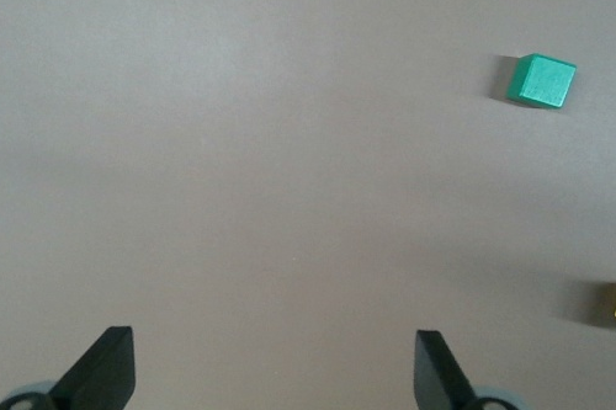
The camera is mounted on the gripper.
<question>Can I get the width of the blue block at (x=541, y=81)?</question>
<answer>Just about 2.4 inches.</answer>
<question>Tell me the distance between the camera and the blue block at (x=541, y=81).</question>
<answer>Looks like 20.5 inches.</answer>
